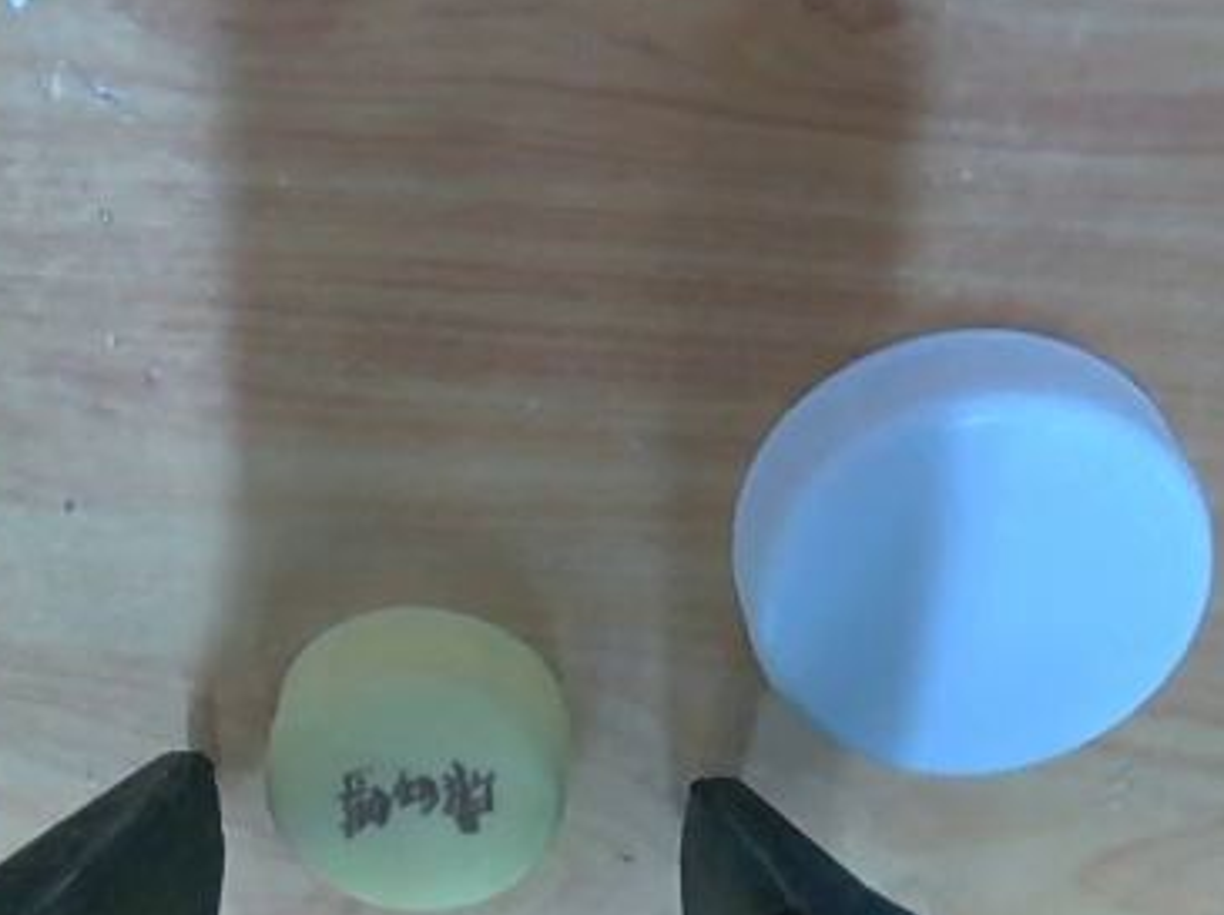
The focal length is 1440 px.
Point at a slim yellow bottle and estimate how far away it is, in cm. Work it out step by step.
Position in the image: (424, 705)
Edges: (419, 608), (419, 909)
Apparent size = 909 - 608 = 301 px
True size ≈ 3.1 cm
Distance from the camera = focal length · true size / apparent size = 1440 · 3.1 / 301 = 14.8 cm
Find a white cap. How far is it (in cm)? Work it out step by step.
Position in the image: (974, 558)
Edges: (759, 658), (1176, 450)
Apparent size = √((1176 - 759)² + (658 - 450)²) = 466 px
True size ≈ 3.8 cm
Distance from the camera = focal length · true size / apparent size = 1440 · 3.8 / 466 = 11.7 cm
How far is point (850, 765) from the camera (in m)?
0.148
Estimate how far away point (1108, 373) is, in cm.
11.9
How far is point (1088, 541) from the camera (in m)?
0.119
